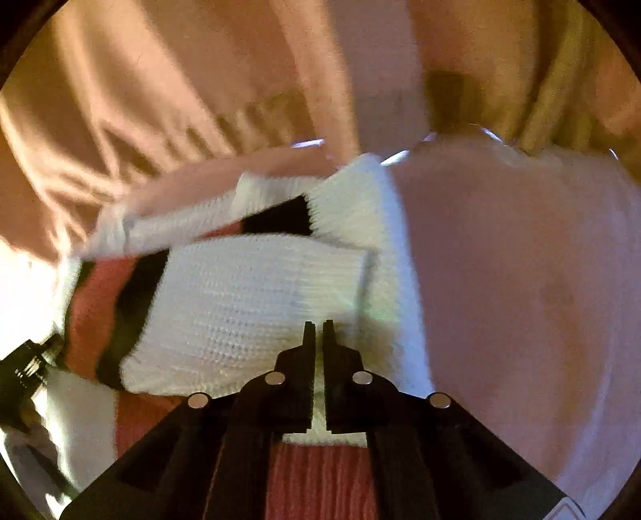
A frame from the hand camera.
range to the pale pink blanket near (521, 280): 15 centimeters
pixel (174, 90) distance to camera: 16 centimeters
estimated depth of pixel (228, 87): 18 centimeters
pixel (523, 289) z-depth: 15 centimeters
